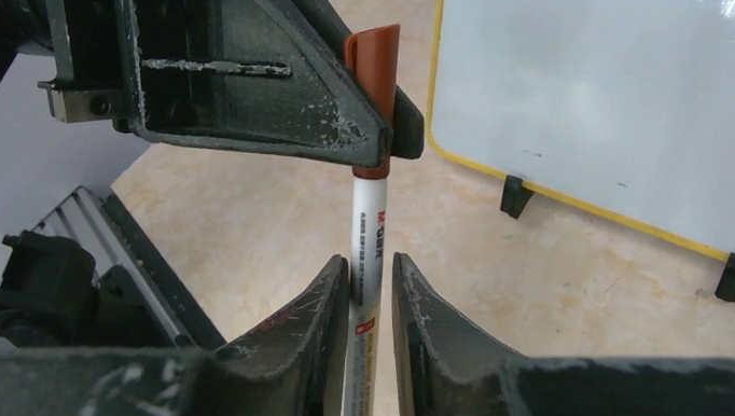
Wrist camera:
### Please report the distance between the lens and the marker seen at (366, 220). I need it in inches. No need to be exact. Answer in JSON.
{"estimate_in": 5}

### Quick one: depth of pixel (219, 326)? I need it in inches. No need to be exact. Answer in JSON.
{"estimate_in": 18}

### Tell me which of pixel (255, 199) and pixel (303, 351) sits nearer to the lens. Answer in JSON.
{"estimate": "pixel (303, 351)"}

